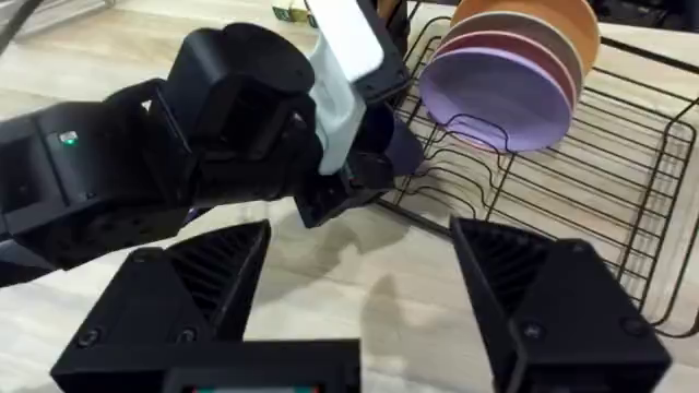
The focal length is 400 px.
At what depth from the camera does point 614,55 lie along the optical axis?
22.45 inches

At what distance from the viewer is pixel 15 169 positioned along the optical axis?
0.198 m

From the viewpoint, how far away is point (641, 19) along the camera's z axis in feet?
5.127

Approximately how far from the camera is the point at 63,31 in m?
0.691

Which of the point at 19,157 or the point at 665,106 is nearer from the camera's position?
the point at 19,157

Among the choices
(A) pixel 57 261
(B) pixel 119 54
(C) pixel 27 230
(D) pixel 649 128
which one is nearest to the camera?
(C) pixel 27 230

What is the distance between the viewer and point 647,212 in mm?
498

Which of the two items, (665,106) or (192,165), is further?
(665,106)

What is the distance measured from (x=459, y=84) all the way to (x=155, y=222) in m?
0.377

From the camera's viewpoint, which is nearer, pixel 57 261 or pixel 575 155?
pixel 57 261

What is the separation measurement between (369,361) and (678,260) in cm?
39.2

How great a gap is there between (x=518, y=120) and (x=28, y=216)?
0.474m

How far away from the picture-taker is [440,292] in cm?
49.8

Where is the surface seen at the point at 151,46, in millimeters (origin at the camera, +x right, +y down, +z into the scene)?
(-336, -240, 661)

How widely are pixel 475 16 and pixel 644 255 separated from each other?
0.350 metres

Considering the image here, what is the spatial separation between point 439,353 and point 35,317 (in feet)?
1.764

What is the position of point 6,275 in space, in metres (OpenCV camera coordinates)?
(-0.189, 0.046, 0.216)

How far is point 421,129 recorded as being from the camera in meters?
0.566

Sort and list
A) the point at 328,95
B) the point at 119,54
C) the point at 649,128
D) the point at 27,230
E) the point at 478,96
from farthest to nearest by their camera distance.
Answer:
1. the point at 119,54
2. the point at 649,128
3. the point at 478,96
4. the point at 328,95
5. the point at 27,230

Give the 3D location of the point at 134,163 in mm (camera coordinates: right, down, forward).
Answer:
(-123, -16, 224)

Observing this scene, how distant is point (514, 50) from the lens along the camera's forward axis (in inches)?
15.56

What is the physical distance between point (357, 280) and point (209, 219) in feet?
0.733

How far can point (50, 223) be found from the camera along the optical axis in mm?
193
